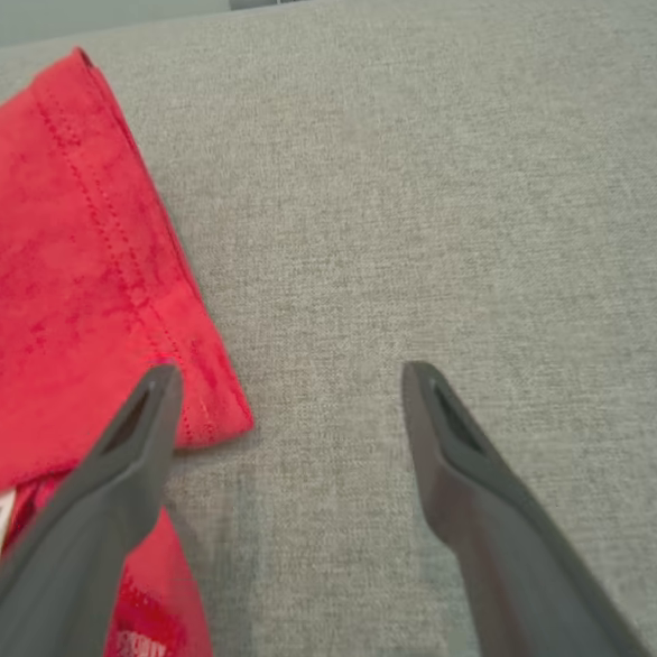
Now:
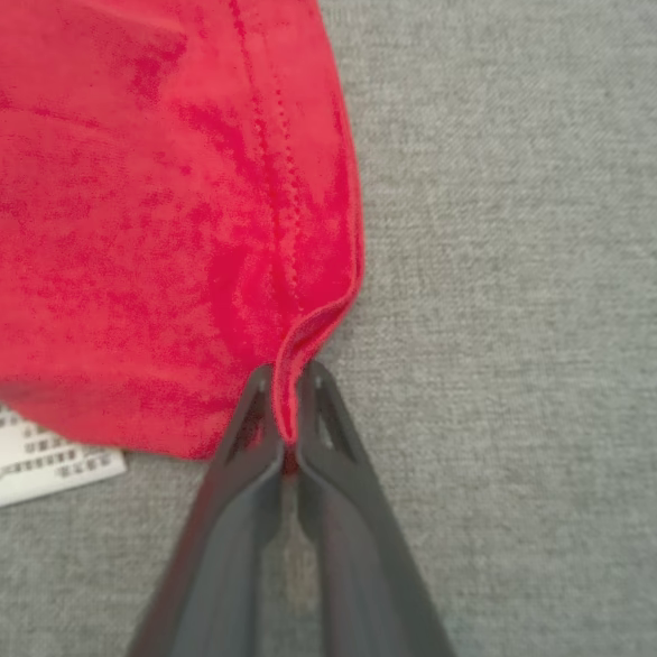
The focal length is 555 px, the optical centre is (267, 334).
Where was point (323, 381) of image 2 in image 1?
moved
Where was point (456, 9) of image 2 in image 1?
out of view
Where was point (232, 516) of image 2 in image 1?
on the gripper
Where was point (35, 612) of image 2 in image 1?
out of view
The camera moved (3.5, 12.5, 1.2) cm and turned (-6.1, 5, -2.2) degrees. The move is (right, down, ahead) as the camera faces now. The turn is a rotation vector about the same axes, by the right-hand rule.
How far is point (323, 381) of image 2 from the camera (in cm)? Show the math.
In image 1: it moved, so can't triangulate
Depth by eye ≈ 9.0 cm
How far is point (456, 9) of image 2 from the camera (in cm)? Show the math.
In image 1: out of view, so can't triangulate
Depth by eye ≈ 12.5 cm
